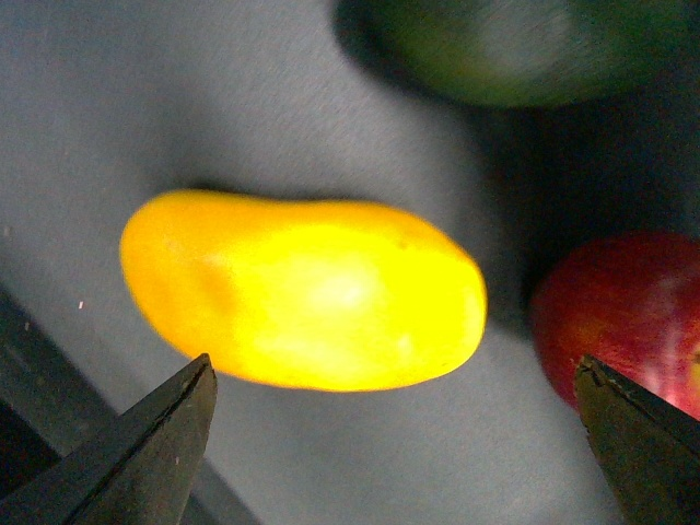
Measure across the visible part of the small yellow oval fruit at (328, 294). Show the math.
Real size ≈ 11.7 cm
Edge pixels: (125, 280), (484, 306)
Size in the image = √((484 - 125)² + (306 - 280)²) = 360 px
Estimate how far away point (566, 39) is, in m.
0.106
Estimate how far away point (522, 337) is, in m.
0.199
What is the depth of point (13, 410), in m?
0.162
